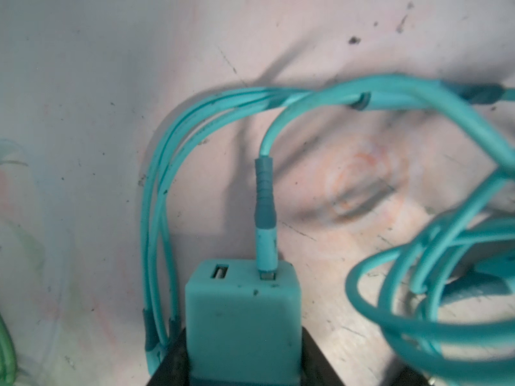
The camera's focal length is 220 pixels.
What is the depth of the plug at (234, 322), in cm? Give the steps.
Real size ~ 3.7 cm
Opposite edges: (185, 322), (301, 322)
Size in pixels = 301 - 185 = 116 px
Distance from the camera = focal length * real size / size in pixels = 220 * 3.7 / 116 = 7.0 cm
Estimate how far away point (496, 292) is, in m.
0.073
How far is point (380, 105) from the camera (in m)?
0.075
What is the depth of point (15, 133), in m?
0.107
